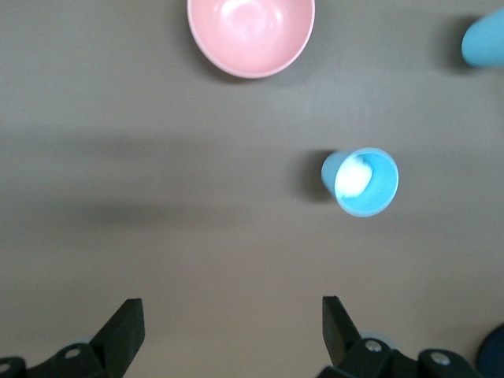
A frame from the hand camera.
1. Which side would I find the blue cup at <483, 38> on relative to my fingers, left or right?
right
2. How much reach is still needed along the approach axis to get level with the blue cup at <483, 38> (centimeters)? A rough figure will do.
roughly 22 cm
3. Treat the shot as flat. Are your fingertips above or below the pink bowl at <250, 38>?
below
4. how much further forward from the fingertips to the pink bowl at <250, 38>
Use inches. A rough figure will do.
roughly 8 in
